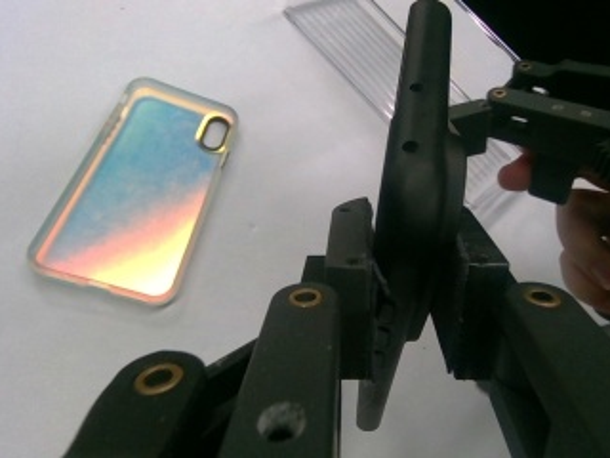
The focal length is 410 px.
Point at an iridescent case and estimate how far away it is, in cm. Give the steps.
Location: (115, 239)
Edge pixels: (79, 169), (202, 215)
Apparent size = √((202 − 79)² + (215 − 169)²) = 131 px
Actual size ≈ 7.5 cm
Distance from the camera = focal length × actual size ÷ apparent size = 410 × 7.5 ÷ 131 = 23.5 cm
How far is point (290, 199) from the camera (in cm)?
28.8
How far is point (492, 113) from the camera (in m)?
0.18
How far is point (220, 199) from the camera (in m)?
0.27
